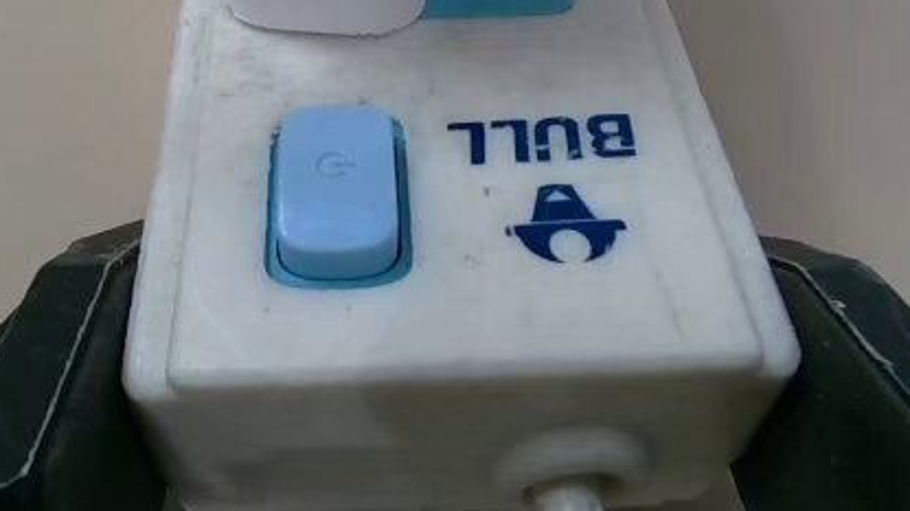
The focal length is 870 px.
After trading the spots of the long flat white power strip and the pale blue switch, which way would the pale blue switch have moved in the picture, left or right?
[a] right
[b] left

[a] right

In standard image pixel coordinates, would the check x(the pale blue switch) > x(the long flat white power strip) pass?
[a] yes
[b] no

[b] no

